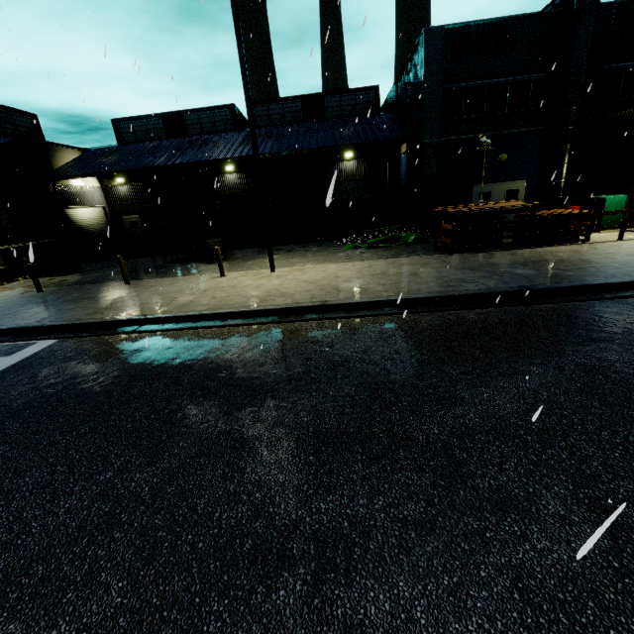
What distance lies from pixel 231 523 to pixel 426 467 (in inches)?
82.8

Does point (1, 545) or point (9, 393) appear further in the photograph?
point (9, 393)

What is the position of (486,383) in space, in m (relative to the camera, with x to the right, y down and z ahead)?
(2.57, 1.01, 4.80)

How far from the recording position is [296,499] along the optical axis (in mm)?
3252

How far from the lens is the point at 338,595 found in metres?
2.44

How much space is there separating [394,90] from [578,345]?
25088 millimetres

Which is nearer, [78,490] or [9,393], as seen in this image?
[78,490]

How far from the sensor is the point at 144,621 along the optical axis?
7.87ft

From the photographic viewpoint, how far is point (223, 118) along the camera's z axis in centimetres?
2698

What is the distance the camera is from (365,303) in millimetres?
8141

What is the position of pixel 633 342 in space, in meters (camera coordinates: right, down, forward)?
(5.52, 0.44, 5.53)

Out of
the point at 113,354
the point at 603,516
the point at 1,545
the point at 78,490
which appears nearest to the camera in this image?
the point at 603,516

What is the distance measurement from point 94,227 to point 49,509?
93.0ft

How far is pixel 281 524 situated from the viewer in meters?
3.02

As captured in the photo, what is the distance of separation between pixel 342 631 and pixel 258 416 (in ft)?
8.80

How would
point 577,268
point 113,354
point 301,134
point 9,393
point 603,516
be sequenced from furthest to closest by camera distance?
point 301,134
point 577,268
point 113,354
point 9,393
point 603,516

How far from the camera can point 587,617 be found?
218cm

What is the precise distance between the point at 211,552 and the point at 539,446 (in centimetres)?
361

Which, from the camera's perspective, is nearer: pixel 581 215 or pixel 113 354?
pixel 113 354

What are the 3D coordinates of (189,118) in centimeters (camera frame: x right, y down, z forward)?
(-1088, -1698, 2709)

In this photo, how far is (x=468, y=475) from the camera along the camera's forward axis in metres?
3.33

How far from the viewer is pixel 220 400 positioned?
16.6 feet

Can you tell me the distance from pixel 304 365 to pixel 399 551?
11.5 feet
